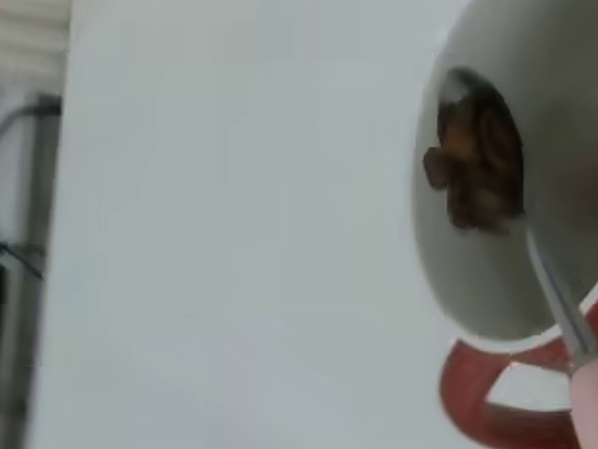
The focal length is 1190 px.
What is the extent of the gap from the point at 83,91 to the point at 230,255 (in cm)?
28.4

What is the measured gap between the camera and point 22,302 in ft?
4.165

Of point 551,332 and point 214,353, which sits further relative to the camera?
point 214,353

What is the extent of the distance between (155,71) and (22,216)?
0.617 metres

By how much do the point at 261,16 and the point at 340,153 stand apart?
0.360 feet

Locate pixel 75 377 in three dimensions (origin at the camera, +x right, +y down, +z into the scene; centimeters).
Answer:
(-14.3, 9.8, 75.4)

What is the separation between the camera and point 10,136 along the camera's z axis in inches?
50.93

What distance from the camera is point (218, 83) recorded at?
59.7 cm

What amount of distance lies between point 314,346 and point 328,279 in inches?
1.10

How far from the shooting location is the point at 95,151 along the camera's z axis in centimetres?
76.9

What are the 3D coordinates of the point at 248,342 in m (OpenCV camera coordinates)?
(-0.023, 0.053, 0.536)

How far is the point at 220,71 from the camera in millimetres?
596

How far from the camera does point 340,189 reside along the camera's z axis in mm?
476

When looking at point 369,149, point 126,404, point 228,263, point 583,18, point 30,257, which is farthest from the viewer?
point 30,257

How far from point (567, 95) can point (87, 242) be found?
54.0 cm

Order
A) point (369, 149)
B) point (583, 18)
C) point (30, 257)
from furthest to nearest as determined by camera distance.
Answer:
point (30, 257)
point (369, 149)
point (583, 18)

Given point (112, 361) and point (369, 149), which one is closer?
point (369, 149)

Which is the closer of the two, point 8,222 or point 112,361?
point 112,361

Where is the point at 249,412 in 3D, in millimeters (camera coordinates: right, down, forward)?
(-22, 84, 525)

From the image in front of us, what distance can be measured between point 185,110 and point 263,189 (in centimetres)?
11.5

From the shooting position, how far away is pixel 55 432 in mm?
781

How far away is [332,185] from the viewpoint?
0.481 meters

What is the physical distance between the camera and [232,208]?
1.862 feet
